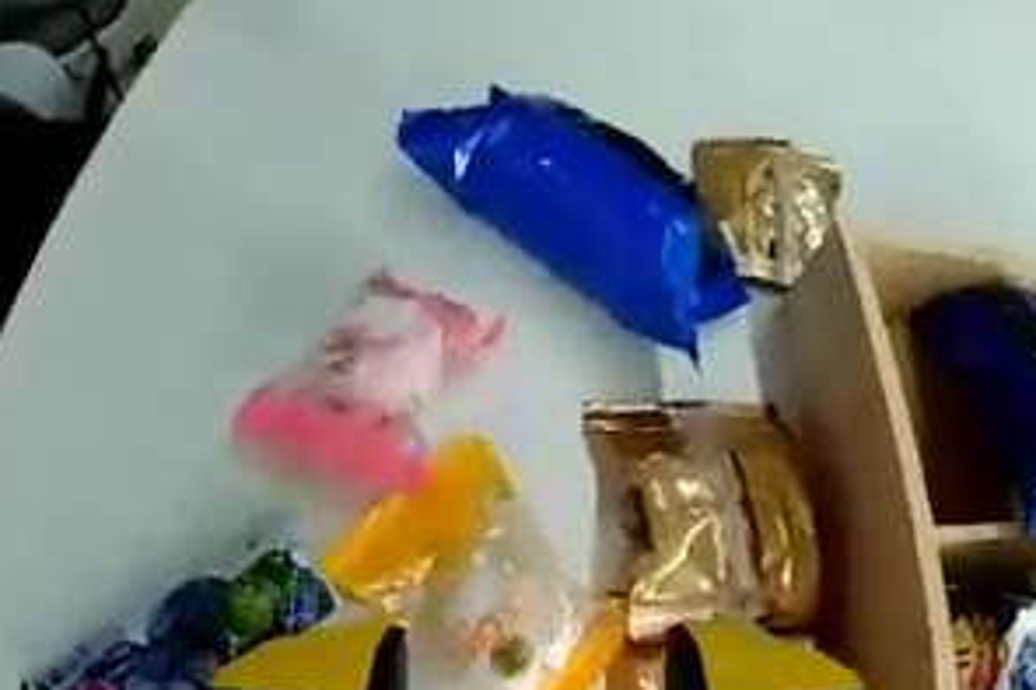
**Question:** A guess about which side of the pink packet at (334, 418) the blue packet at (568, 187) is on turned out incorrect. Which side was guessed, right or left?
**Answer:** left

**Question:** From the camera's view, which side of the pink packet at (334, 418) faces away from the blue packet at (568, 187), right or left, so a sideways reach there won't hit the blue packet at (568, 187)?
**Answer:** left

